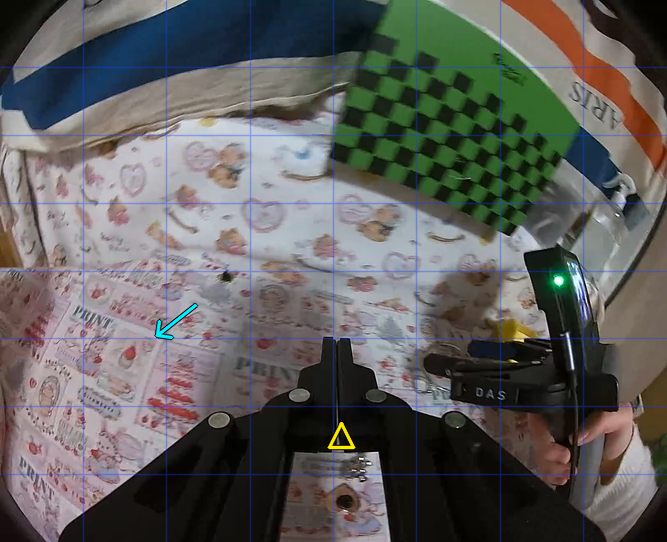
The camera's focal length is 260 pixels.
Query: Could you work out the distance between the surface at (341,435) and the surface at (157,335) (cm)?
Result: 17.0 cm
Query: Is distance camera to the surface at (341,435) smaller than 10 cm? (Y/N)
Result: Y
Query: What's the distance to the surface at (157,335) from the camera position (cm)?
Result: 16.4 cm
